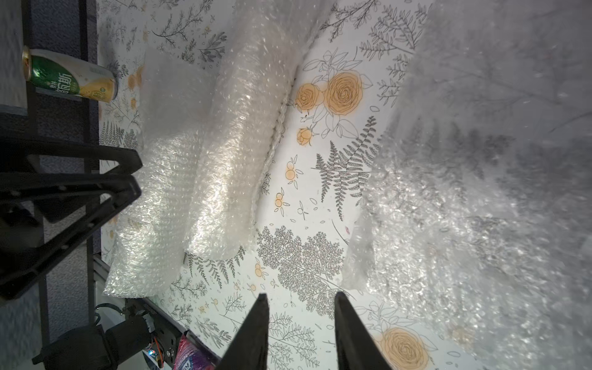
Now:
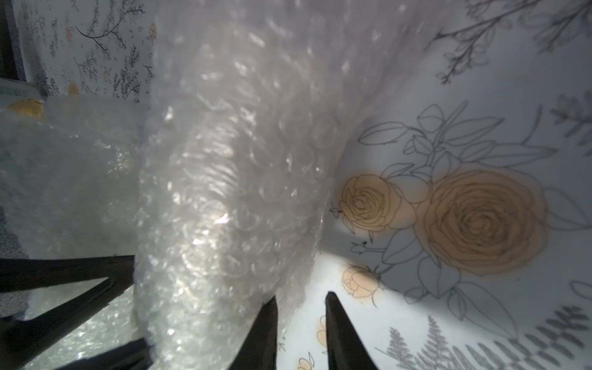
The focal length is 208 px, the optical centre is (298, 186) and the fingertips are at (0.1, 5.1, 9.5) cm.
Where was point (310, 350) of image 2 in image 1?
[282, 185]
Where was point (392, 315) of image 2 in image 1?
[317, 147]
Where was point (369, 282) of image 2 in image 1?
[307, 134]
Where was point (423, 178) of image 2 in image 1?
[325, 80]
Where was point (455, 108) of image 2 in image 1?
[334, 51]
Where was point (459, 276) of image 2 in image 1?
[339, 118]
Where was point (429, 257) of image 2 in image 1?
[329, 114]
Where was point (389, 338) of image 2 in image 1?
[316, 159]
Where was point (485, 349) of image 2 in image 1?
[349, 147]
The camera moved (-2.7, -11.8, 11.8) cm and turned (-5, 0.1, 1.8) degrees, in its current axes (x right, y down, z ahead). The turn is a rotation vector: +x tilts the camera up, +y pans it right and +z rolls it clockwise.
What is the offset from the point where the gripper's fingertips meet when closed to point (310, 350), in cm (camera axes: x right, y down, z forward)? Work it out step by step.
Same point in image 1: (282, 185)
Lens distortion: small
Without the rotation = (282, 185) rotated by (5, -0.1, -1.8) degrees = (281, 167)
Disparity in y = 167 - 350 = -183 px
Pixels from centre = 167 - 186 = -19 px
Depth = (focal length × move down - pixels from centre × move ahead) / disparity = (208 × (-11.8) - (-19) × 11.8) / (-183) = (-2454.4 - (-224.2)) / (-183) = -2230.2 / (-183) = 12.2 cm
Right of the camera ≈ 0.7 cm
Down from the camera ≈ 9.0 cm
Offset = (right, down, depth) - fingertips = (0.7, 9.0, 12.2) - (0.1, 5.1, 9.5) = (0.6, 3.9, 2.7) cm
Between the fingers? no
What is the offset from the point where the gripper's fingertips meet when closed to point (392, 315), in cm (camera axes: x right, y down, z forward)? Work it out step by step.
Same point in image 1: (317, 147)
Lens distortion: small
Without the rotation = (317, 147) rotated by (5, -0.1, -1.8) degrees = (315, 127)
Disparity in y = 127 - 315 = -188 px
Pixels from centre = 127 - 186 = -59 px
Depth = (focal length × move down - pixels from centre × move ahead) / disparity = (208 × (-11.8) - (-59) × 11.8) / (-188) = (-2454.4 - (-696.2)) / (-188) = -1758.2 / (-188) = 9.4 cm
Right of the camera ≈ 4.2 cm
Down from the camera ≈ 5.5 cm
Offset = (right, down, depth) - fingertips = (4.2, 5.5, 9.4) - (0.1, 5.1, 9.5) = (4.1, 0.4, -0.1) cm
Between the fingers? maybe
